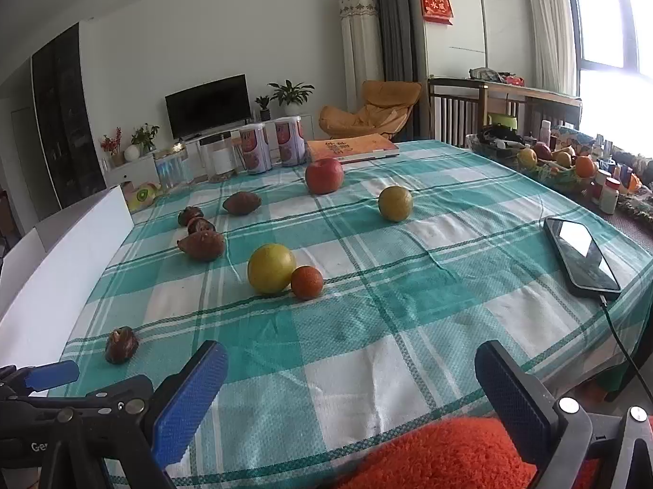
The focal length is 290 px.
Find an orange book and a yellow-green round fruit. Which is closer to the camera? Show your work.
Orange book: pixel (370, 146), depth ≈ 68.8 cm
Yellow-green round fruit: pixel (272, 262), depth ≈ 28.0 cm
Comparison: 28.0 < 68.8
Closer: yellow-green round fruit
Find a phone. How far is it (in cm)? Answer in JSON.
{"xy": [587, 268], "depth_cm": 25.9}
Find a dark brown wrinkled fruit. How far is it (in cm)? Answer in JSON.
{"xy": [121, 346], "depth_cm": 21.4}
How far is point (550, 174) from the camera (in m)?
0.617
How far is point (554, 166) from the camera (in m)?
0.648
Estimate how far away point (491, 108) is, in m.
2.229
